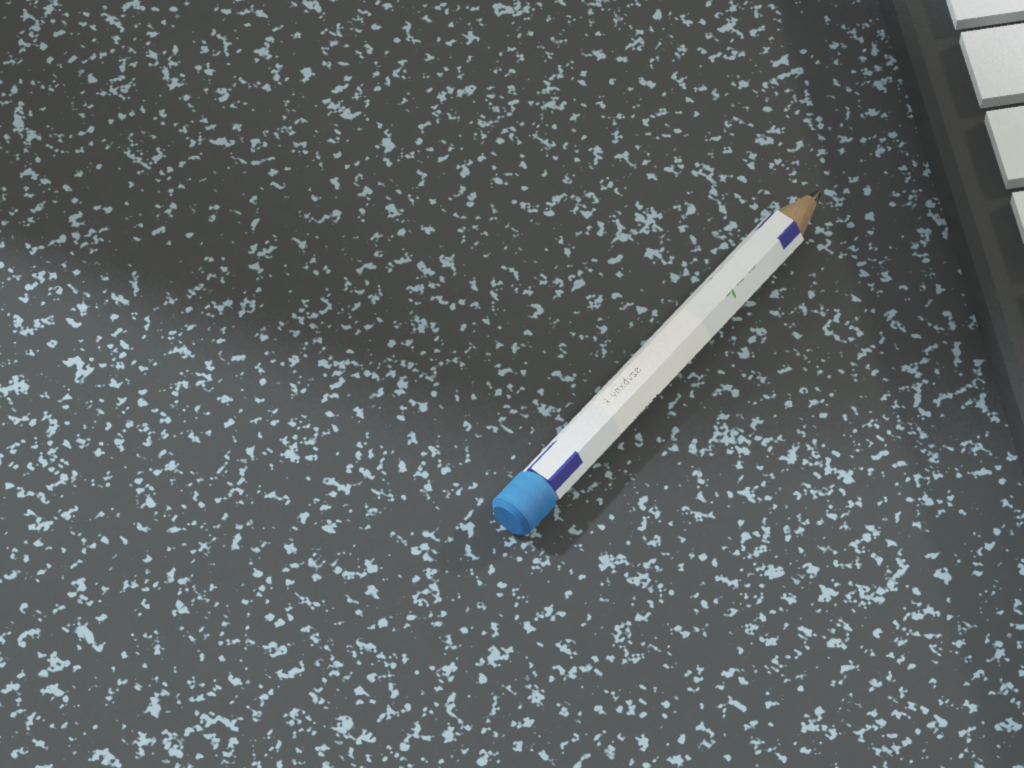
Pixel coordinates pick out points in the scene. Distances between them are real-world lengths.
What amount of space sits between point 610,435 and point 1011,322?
2.97 inches

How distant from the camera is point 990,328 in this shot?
691mm

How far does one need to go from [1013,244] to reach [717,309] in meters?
0.06

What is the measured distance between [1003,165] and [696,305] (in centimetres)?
6.3

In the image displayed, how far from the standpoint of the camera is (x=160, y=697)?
0.66m

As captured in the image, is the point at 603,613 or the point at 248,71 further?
the point at 248,71

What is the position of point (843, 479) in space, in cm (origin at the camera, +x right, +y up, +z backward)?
(6.0, -1.7, -68.5)

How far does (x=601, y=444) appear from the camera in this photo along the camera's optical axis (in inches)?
26.85

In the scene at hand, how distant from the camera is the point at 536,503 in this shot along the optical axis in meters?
0.67

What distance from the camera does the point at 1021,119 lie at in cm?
70.8

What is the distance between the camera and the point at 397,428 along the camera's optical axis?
690 millimetres

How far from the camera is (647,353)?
0.69 metres

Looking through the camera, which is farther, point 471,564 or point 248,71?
point 248,71

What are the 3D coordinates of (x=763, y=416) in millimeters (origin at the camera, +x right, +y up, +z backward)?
(46, -6, -692)

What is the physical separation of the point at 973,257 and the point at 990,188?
15 millimetres

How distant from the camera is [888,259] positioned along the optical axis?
711mm

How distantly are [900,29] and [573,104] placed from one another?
6.4 centimetres

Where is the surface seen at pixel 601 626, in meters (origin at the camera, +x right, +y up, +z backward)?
(0.016, -0.043, -0.668)

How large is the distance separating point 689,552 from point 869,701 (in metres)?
0.04

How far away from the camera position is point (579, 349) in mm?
700
